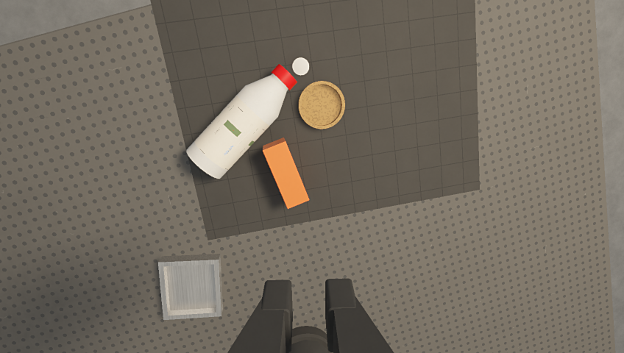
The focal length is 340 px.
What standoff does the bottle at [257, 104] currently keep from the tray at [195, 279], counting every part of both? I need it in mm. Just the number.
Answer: 115
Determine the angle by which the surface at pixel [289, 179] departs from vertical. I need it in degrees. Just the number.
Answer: 90
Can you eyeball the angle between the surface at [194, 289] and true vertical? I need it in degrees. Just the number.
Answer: 90
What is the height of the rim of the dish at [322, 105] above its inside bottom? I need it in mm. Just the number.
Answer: 7
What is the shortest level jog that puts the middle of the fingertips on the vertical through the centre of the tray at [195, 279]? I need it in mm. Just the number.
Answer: 215
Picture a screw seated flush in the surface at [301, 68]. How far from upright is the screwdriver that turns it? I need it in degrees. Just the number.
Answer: 0
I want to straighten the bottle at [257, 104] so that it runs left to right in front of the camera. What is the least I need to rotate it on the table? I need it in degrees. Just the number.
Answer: 46
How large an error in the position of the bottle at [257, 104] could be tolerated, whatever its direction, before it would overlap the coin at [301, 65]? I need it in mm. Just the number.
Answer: 13
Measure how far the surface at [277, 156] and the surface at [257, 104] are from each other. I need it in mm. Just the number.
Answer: 65
